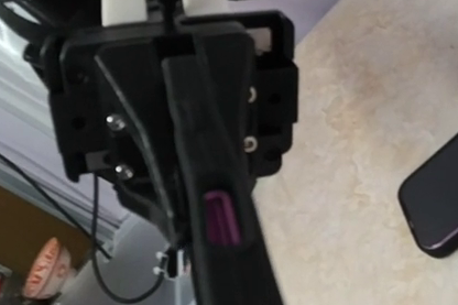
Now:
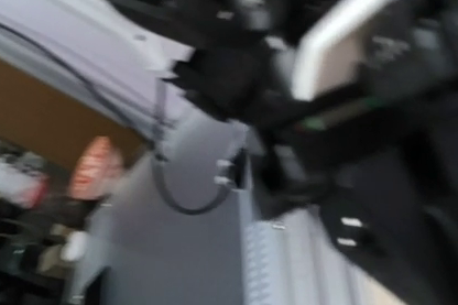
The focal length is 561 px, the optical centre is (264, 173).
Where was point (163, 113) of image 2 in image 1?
[107, 213]
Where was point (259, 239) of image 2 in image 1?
out of view
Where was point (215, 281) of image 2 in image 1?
out of view
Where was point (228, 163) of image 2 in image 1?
[162, 255]
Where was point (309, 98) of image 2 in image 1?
hidden
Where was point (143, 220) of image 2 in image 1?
out of view
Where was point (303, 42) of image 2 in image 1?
hidden
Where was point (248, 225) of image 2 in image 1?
out of view
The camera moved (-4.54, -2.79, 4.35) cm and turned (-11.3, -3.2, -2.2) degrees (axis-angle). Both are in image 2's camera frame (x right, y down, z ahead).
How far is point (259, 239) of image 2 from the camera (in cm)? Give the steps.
Match in image 1: out of view, so can't triangulate
Depth by eye ~ 53.6 cm
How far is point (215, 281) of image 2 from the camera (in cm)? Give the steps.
Match in image 1: out of view, so can't triangulate
Depth by eye ~ 56.4 cm
